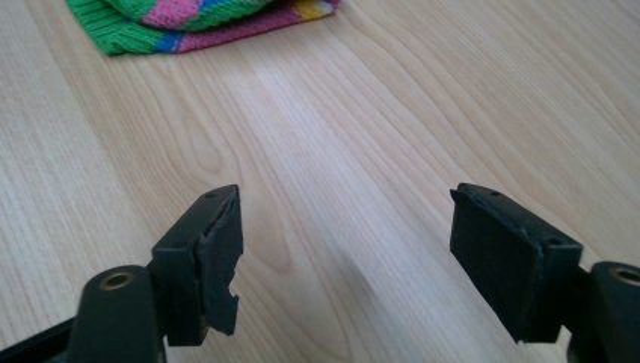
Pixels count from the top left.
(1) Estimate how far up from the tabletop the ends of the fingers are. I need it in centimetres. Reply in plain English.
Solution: The drop is 3.1 centimetres.
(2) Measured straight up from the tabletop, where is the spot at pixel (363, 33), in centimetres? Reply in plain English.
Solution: It's 0.0 centimetres up.
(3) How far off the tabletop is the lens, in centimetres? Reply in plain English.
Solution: It's 13.3 centimetres up.
